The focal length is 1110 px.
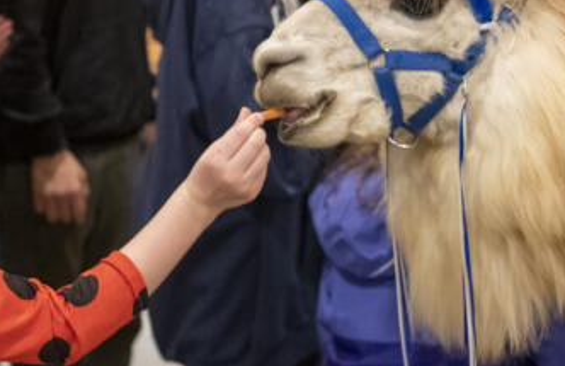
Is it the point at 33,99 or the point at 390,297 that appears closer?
the point at 390,297

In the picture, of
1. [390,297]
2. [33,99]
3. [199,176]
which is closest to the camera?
[199,176]

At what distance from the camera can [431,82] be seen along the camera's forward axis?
144 centimetres

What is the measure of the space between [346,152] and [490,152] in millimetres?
451

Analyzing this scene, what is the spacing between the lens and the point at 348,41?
1454mm

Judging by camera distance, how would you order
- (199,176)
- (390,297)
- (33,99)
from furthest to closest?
(33,99) > (390,297) > (199,176)

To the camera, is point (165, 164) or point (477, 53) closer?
point (477, 53)

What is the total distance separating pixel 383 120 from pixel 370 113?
0.07 ft

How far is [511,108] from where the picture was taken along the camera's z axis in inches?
54.0

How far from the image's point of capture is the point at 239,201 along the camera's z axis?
1.42 meters

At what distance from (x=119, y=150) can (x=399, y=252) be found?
1.50 meters

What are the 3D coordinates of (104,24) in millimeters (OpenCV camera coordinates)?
(-454, -403, 2853)

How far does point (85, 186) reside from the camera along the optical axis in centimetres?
280

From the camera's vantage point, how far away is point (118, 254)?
1.40 meters

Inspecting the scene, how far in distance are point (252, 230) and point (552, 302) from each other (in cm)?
79

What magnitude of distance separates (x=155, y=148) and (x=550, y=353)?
877 mm

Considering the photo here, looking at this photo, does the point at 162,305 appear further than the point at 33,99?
No

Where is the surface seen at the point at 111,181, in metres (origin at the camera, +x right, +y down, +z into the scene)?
(-0.45, 0.00, 2.94)

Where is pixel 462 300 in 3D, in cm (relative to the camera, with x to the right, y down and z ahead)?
(24, 16, 150)

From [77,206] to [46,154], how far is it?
0.16 metres

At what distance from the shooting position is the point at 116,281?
1.38m

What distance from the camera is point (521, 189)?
136 cm

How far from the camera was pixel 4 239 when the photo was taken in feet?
9.41
